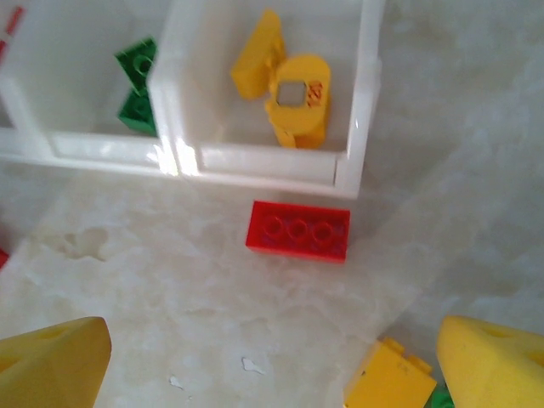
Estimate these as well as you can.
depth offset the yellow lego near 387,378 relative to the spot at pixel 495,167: -0.053 m
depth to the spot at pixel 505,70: 0.244 m
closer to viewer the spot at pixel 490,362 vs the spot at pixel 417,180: the spot at pixel 490,362
